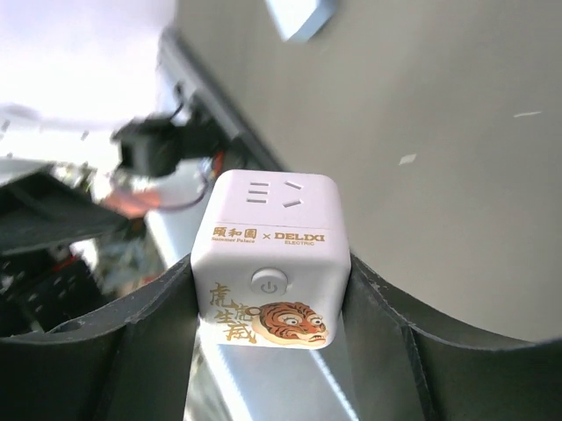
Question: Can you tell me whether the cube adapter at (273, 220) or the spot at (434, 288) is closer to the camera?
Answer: I'd say the cube adapter at (273, 220).

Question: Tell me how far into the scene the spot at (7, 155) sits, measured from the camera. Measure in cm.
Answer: Depth: 46.1 centimeters.

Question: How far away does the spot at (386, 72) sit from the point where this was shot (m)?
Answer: 0.279 meters.

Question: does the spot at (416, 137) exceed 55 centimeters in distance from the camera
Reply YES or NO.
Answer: NO

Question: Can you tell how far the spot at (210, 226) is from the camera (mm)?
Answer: Estimated at 124 millimeters.

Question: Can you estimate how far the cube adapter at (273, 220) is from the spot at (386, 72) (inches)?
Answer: About 8.4 inches, straight-line.

